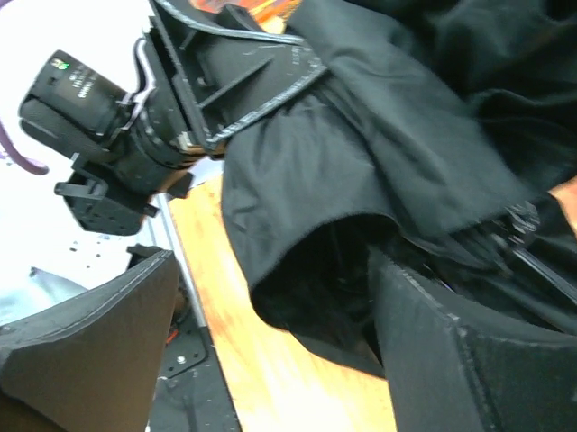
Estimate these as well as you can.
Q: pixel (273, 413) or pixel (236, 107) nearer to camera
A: pixel (236, 107)
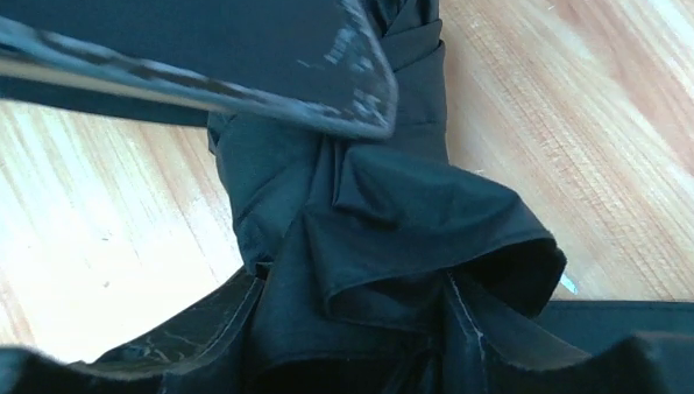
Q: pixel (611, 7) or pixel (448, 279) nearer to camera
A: pixel (448, 279)
